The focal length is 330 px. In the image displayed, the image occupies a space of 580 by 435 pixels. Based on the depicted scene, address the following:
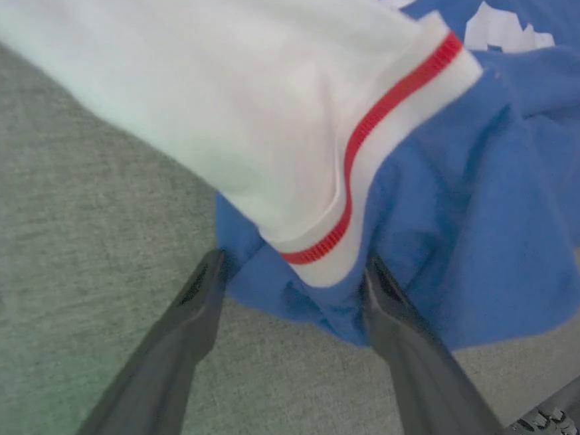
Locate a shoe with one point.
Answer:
(546, 432)

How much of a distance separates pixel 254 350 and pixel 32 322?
0.059 m

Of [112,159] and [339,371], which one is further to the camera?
[339,371]

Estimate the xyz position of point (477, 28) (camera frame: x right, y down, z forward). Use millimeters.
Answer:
(82, -83, 136)

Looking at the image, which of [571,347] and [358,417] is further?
[571,347]

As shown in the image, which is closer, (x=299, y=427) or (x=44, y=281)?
(x=44, y=281)

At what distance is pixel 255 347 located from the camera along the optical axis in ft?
0.337

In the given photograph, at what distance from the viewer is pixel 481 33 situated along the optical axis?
5.42 inches

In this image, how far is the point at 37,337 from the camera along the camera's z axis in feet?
0.275

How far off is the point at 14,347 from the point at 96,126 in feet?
0.194

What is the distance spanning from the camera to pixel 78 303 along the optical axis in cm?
8.7

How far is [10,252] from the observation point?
82 mm

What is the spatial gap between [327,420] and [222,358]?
45mm

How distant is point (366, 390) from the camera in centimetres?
11.7

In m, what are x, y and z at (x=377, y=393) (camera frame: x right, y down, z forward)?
(0.032, 0.064, 0.119)

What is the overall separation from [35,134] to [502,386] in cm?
20.8

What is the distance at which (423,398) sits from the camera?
6.1cm

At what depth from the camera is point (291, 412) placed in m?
0.108
